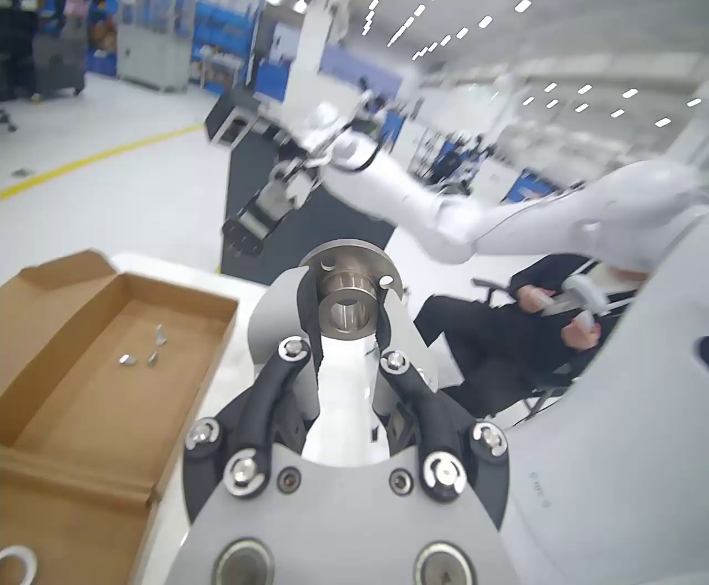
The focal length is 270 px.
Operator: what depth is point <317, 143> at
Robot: It's about 37.0 cm away.
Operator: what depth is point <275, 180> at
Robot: It's about 32.4 cm away.
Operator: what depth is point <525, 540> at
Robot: It's about 28.4 cm away.
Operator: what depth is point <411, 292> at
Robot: It's about 231.5 cm away.
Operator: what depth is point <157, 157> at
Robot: It's about 260.0 cm away.
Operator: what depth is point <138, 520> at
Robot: It's about 28.4 cm away.
